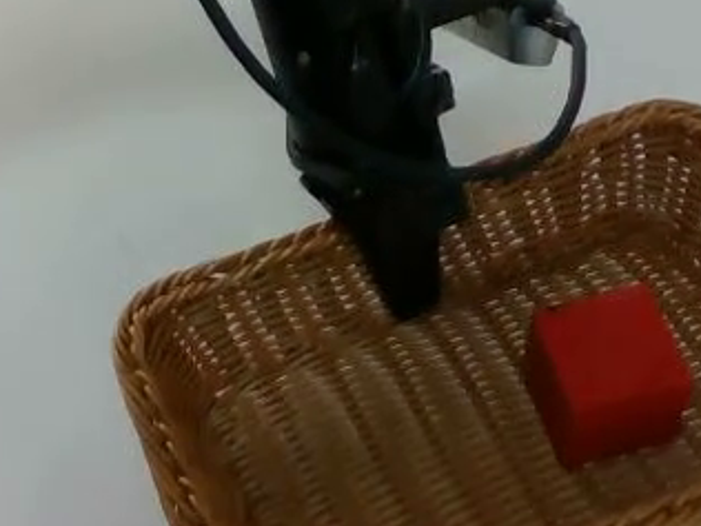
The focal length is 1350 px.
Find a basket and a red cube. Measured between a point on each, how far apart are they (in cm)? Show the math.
Basket: pixel (309, 422), depth: about 60.8 cm
Red cube: pixel (604, 367), depth: about 57.0 cm
Offset across the image: about 12.7 cm
Depth offset = 60.8 - 57.0 = 3.8 cm
Straight-line distance = sqrt(offset across the image^2 + depth offset^2) = sqrt(12.7^2 + 3.8^2) = 13.3 cm
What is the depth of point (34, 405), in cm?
61.9
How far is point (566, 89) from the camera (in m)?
0.786
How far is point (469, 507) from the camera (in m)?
0.585
